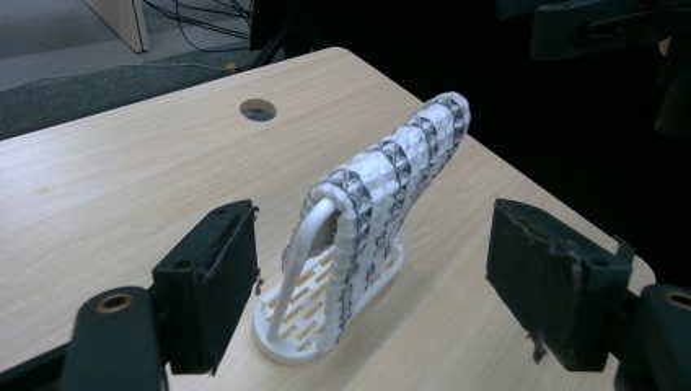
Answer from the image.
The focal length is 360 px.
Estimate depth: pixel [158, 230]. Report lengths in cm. 33.2cm
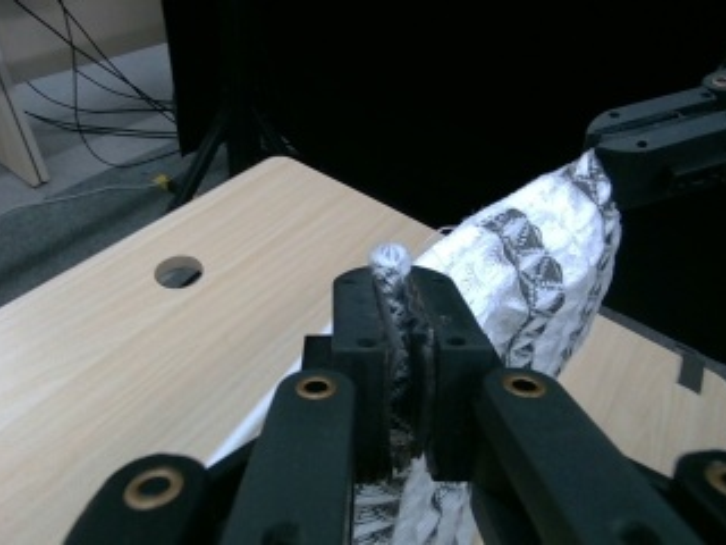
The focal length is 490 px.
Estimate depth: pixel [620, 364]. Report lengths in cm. 48.7cm
